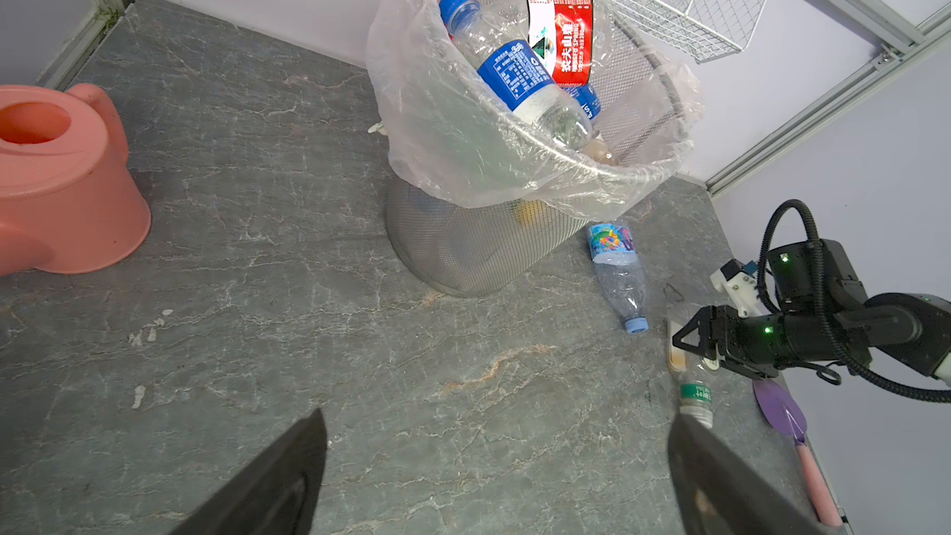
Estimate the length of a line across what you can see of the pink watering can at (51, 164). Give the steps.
True size: about 14.1 cm
Opposite edges: (49, 89), (54, 271)
Size in pixels = sqrt((54 - 49)^2 + (271 - 89)^2) = 182 px
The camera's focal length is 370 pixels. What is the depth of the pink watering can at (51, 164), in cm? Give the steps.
Depth = focal length * true size / size in pixels = 370 * 14.1 / 182 = 28.7 cm
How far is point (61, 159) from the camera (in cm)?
26.5
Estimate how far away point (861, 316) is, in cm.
35.6
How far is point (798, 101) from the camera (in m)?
0.742
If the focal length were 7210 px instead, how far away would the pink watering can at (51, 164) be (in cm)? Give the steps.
Depth = focal length * true size / size in pixels = 7210 * 14.1 / 182 = 558.6 cm
